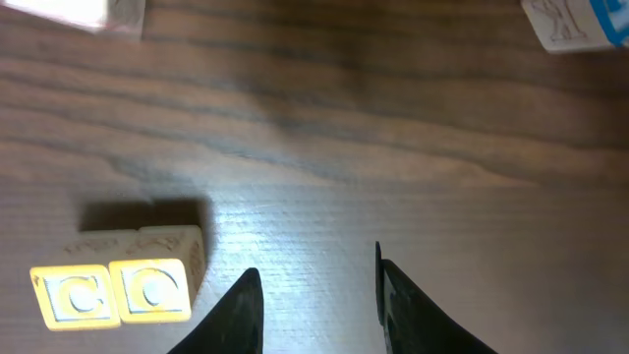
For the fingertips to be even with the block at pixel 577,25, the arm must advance 0.062 m.
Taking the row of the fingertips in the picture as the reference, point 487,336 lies below it.
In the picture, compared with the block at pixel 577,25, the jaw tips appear lower.
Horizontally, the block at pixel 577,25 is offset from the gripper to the right.
